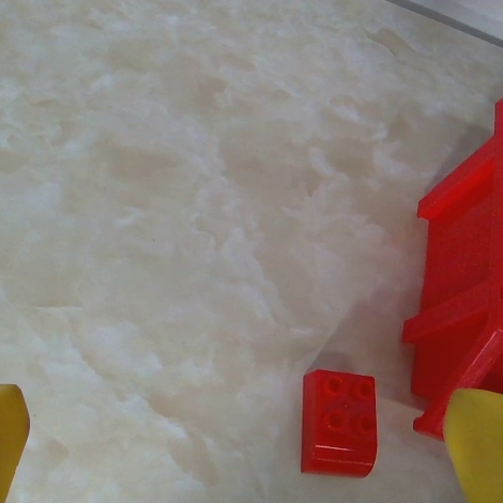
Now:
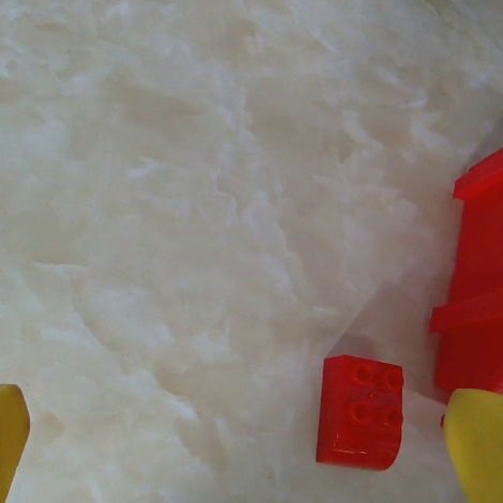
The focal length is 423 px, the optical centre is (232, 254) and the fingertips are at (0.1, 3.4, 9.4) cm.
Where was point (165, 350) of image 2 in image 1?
[155, 377]
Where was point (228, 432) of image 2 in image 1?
[217, 449]
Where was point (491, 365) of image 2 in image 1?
[452, 368]
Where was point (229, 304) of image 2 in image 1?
[212, 332]
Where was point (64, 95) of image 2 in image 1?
[58, 160]
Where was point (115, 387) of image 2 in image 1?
[111, 413]
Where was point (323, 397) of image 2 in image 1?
[304, 410]
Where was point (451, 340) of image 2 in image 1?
[421, 349]
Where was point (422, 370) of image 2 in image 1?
[398, 379]
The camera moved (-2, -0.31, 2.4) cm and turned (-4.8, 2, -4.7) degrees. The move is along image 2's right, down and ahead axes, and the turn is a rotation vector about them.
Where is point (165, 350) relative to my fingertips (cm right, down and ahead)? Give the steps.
In image 1: (155, 377)
Lens distortion: small
With the camera's turn undone = (155, 377) rotated by (4.8, -2, 4.7) degrees = (133, 333)
Parallax in x = 133 - 165 = -32 px
Pixels from centre = 133 - 232 = -99 px
Depth = (focal length * move right - pixels from centre * move ahead) / parallax = (423 * (-2) - (-99) * 2.4) / (-32) = (-846 - (-237.6)) / (-32) = -608.4 / (-32) = 19.0 cm
Right of the camera = (x - centre x) * depth / focal length = (165 - 232) * 19.0 / 423 = -3.0 cm
Down from the camera = (y - centre y) * depth / focal length = (350 - 254) * 19.0 / 423 = 4.3 cm
From the fingertips = (right, down, depth) - fingertips = (-3.0, 4.3, 19.0) - (0.1, 3.4, 9.4) = (-3.1, 0.9, 9.6) cm
Between the fingers? no
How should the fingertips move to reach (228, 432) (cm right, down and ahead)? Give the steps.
In image 1: (217, 449)
Lens distortion: small
With the camera's turn undone = (217, 449) rotated by (4.8, -2, 4.7) degrees = (189, 406)
Parallax in x = 189 - 228 = -39 px
Pixels from centre = 189 - 232 = -43 px
Depth = (focal length * move right - pixels from centre * move ahead) / parallax = (423 * (-2) - (-43) * 2.4) / (-39) = (-846 - (-103.2)) / (-39) = -742.8 / (-39) = 19.0 cm
Right of the camera = (x - centre x) * depth / focal length = (228 - 232) * 19.0 / 423 = -0.2 cm
Down from the camera = (y - centre y) * depth / focal length = (432 - 254) * 19.0 / 423 = 8.0 cm
From the fingertips = (right, down, depth) - fingertips = (-0.2, 8.0, 19.0) - (0.1, 3.4, 9.4) = (-0.3, 4.6, 9.6) cm
Between the fingers? no
